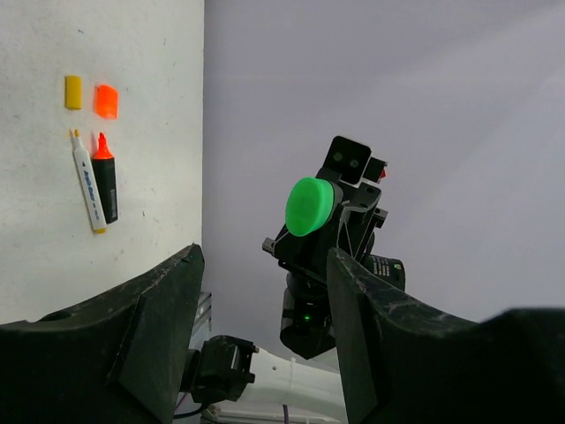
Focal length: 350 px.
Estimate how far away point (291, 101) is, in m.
0.779
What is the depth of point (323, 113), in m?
0.774
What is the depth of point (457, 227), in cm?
76.0
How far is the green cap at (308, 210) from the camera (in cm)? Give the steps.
True size ≈ 2.5 cm
Endpoints: (306, 235), (313, 177)
Apparent size = sqrt((313 - 306)^2 + (235 - 177)^2) = 58 px
Depth = focal length * true size / apparent size = 350 * 2.5 / 58 = 15.1 cm
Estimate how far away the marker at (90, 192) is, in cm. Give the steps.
True size ≈ 10.9 cm
Endpoints: (75, 131), (101, 232)
Apparent size = sqrt((101 - 75)^2 + (232 - 131)^2) = 104 px
Depth = focal length * true size / apparent size = 350 * 10.9 / 104 = 36.7 cm
